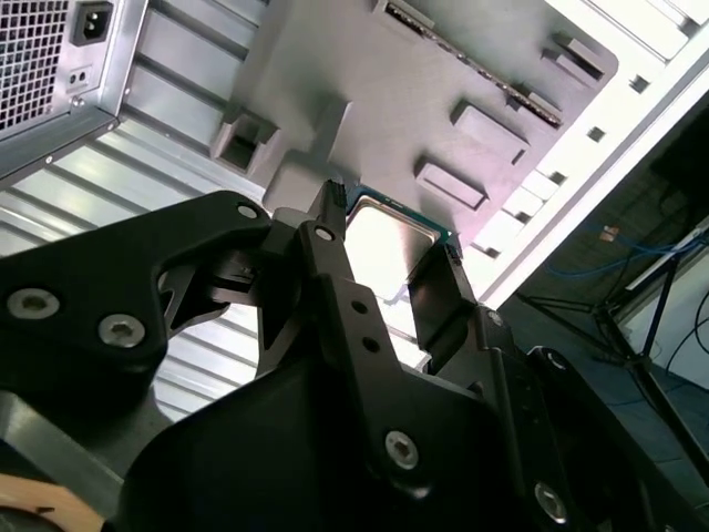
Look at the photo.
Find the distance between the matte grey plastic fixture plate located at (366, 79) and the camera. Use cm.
That's 30.0 centimetres.
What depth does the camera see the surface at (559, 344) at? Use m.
Roughly 1.515 metres.
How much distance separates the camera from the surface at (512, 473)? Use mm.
Depth: 69 millimetres.
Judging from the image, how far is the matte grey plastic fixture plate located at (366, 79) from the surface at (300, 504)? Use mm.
About 291 millimetres apart.
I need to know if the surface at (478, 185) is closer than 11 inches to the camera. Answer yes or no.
no
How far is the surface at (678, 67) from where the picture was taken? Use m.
Maybe 0.291 metres.
